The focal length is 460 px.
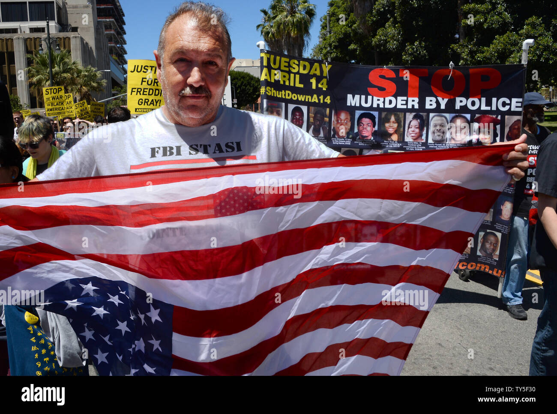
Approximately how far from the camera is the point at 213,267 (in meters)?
2.06

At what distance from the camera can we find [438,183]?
2.26 meters

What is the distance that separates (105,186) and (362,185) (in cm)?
120

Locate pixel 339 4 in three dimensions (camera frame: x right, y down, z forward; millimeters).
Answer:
(3856, -12903, 29344)

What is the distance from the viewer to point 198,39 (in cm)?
215

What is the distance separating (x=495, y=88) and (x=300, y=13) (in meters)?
35.8

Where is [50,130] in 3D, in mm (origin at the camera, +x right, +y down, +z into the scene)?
(-2140, -717, 4328)

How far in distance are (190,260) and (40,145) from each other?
294 centimetres

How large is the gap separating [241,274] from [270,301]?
193mm

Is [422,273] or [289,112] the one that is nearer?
[422,273]

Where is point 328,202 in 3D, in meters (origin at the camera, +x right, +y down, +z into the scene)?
(0.24, -0.02, 2.21)

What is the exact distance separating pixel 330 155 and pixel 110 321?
4.49 feet

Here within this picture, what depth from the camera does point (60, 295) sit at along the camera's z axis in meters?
2.03

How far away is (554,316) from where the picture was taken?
116 inches

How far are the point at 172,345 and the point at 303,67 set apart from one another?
4392mm

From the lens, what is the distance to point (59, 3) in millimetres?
75812

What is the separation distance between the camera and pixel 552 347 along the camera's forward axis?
9.82ft

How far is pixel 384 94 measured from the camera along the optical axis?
5.54m

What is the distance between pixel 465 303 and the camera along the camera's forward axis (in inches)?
219
